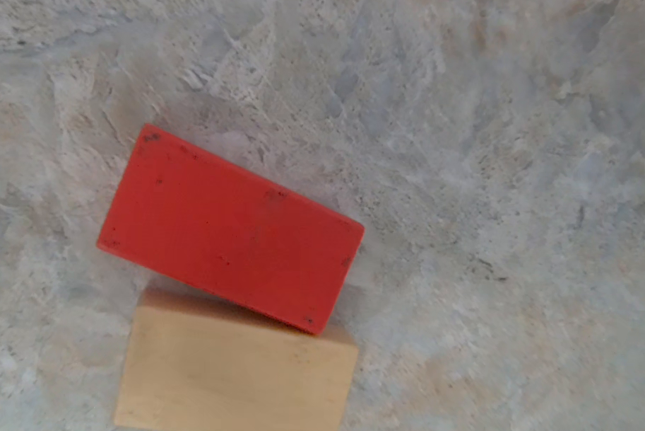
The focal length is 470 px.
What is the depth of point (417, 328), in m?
0.15
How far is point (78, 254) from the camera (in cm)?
12.6
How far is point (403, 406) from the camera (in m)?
0.15
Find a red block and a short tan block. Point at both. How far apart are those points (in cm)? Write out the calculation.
Red block: pixel (201, 219), depth ≈ 11.8 cm
Short tan block: pixel (225, 376), depth ≈ 12.5 cm
Offset across the image ≈ 3.9 cm
Depth offset = 12.5 − 11.8 = 0.7 cm
Distance = √(offset across the image² + depth offset²) = √(3.9² + 0.7²) = 4.0 cm
